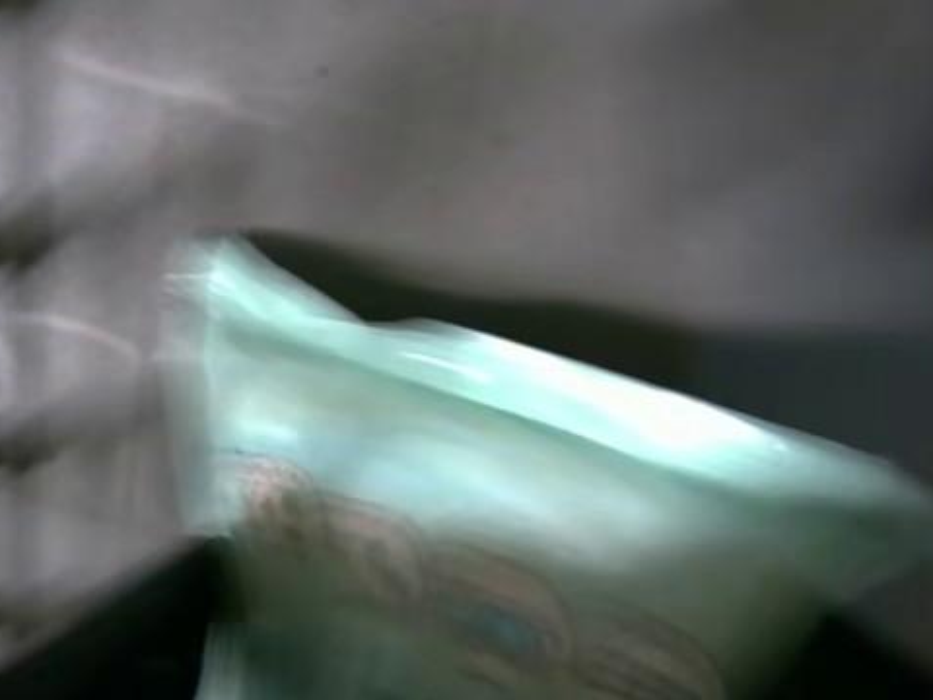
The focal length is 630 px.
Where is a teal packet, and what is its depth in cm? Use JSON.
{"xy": [516, 527], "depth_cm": 8.1}
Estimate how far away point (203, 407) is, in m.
0.092
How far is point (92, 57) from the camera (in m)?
0.081
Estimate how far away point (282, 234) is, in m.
0.085
